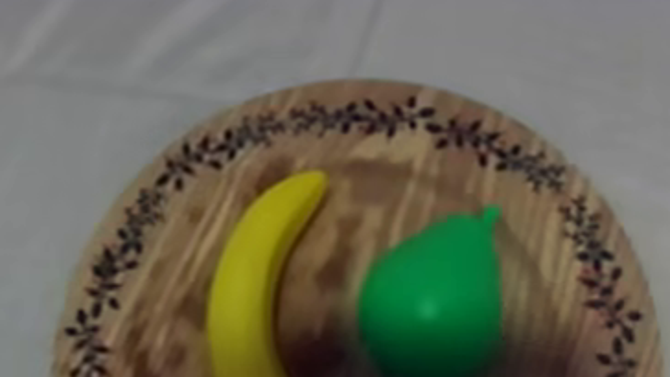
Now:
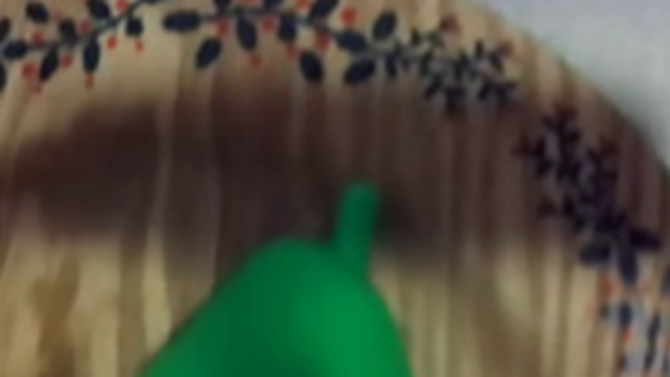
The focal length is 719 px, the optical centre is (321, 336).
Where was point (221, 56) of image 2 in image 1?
[447, 146]
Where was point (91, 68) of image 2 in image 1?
[390, 136]
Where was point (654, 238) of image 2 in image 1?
[610, 255]
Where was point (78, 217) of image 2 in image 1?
[368, 195]
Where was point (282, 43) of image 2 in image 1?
[473, 147]
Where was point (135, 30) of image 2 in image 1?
[412, 126]
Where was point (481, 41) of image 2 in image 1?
[553, 164]
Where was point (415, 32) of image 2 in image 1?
[527, 155]
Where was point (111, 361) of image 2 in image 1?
[367, 258]
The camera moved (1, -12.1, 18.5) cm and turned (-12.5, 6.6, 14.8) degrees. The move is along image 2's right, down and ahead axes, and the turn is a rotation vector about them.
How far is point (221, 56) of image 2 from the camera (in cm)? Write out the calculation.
In image 1: (447, 146)
Lens distortion: too large to triangulate
Depth by eye ≈ 14.7 cm
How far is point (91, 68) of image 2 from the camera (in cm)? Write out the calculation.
In image 1: (390, 136)
Lens distortion: too large to triangulate
Depth by eye ≈ 14.9 cm
